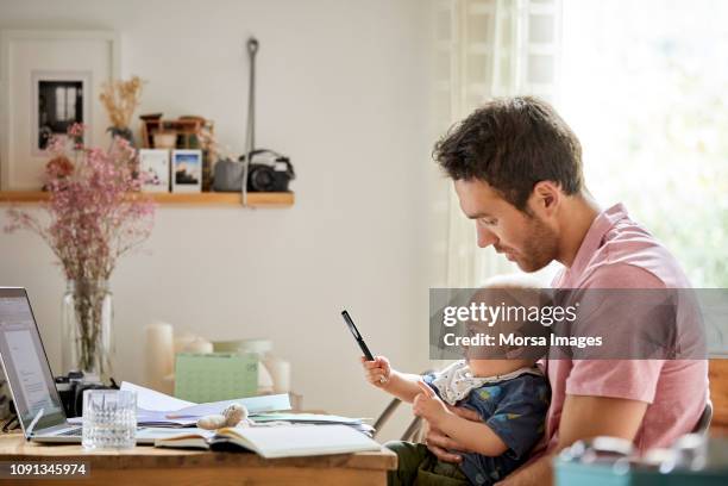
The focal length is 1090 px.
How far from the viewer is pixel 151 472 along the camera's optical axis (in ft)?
5.84

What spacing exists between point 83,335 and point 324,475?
75.1 inches

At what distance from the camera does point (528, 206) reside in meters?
2.23

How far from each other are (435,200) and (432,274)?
0.92 ft

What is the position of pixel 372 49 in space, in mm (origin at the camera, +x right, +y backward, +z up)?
(34, -4184, 743)

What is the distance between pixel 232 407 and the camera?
2.09 m

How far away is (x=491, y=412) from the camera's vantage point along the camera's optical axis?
89.7 inches

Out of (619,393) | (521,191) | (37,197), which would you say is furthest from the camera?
(37,197)

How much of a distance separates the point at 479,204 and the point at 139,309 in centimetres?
213

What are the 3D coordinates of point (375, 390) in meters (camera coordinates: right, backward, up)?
(0.04, -4.15, -0.56)

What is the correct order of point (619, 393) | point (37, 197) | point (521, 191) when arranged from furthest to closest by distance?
point (37, 197) → point (521, 191) → point (619, 393)

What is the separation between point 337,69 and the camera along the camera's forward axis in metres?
4.18

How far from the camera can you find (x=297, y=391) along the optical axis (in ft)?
13.6

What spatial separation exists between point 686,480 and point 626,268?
3.03ft

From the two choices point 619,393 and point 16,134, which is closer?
point 619,393

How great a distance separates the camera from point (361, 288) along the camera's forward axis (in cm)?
418

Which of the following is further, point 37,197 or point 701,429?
point 37,197

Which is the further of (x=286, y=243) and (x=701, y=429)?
(x=286, y=243)

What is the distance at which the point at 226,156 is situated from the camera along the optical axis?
4.11 meters

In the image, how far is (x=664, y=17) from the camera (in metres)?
3.61

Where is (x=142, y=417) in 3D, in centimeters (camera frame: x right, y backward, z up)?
(-44, -217, -35)

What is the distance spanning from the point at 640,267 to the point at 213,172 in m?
2.39

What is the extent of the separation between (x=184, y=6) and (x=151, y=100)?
0.38m
